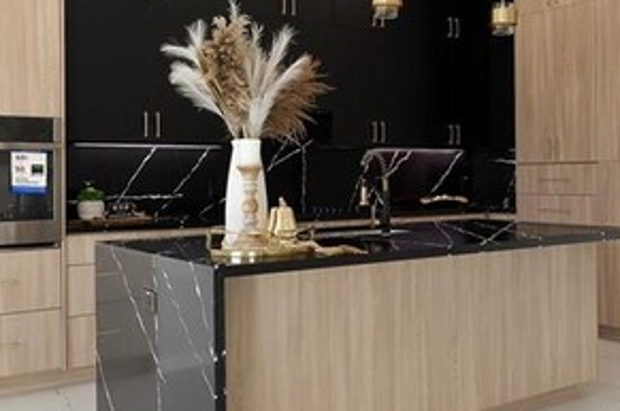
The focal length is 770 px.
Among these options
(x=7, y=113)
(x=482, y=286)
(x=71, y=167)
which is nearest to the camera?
(x=482, y=286)

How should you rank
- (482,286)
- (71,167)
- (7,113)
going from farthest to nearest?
(71,167)
(7,113)
(482,286)

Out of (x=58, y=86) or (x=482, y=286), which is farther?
(x=58, y=86)

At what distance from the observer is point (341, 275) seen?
2.79 m

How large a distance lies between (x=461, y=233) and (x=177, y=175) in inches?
99.1

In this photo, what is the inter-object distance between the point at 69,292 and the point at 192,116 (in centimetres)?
138

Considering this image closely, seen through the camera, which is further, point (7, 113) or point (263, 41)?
point (263, 41)

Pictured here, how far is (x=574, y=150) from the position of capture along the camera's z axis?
5.14 m

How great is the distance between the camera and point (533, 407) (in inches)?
141

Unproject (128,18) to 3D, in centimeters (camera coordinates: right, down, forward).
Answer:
(-109, -114, 476)

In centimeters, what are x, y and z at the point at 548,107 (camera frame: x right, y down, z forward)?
(170, -70, 532)

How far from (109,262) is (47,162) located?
4.65ft

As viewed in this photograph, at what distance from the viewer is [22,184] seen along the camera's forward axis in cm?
412

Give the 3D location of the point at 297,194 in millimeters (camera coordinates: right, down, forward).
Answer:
(-83, -81, 5626)

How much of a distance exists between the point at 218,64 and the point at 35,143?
1862 mm

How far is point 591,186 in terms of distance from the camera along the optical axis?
502 cm

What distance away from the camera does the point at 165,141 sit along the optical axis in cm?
491

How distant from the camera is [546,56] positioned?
17.5 feet

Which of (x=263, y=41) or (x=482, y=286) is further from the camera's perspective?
(x=263, y=41)

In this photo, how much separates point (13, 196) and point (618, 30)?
3.75 meters

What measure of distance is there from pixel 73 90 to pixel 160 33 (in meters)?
0.66

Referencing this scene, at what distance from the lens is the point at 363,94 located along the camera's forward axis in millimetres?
5675

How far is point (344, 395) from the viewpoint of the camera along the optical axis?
2.83 metres
